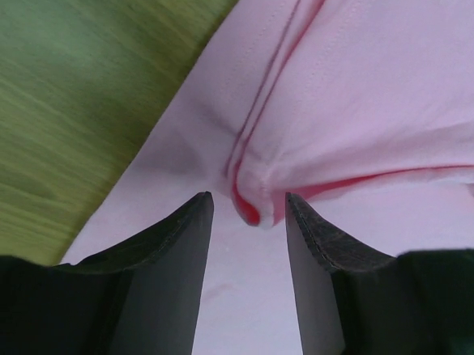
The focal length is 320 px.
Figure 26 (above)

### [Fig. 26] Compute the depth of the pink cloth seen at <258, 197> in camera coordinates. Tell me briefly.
Roughly 16.6 centimeters.

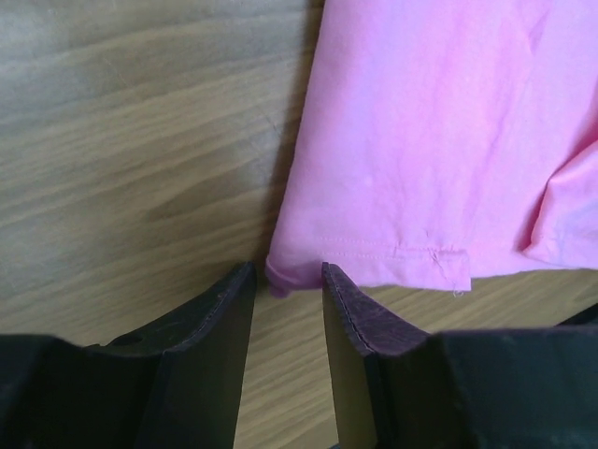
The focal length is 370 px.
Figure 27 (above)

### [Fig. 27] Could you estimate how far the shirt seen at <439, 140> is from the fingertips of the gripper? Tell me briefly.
Estimated at 8.5 centimeters.

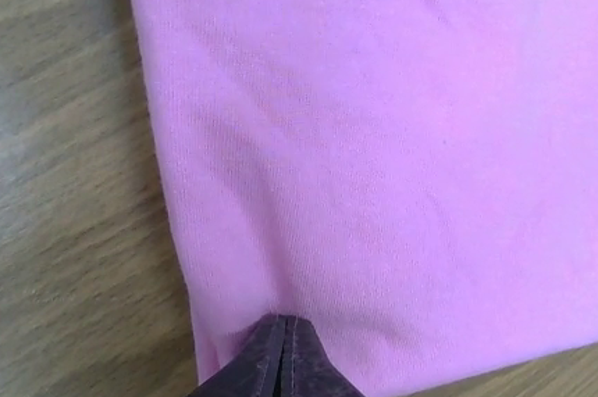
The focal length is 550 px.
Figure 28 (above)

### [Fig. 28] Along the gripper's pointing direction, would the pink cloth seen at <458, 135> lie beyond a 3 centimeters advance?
Yes.

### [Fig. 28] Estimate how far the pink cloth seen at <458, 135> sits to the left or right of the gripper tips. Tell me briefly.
It's 4.7 centimeters right.

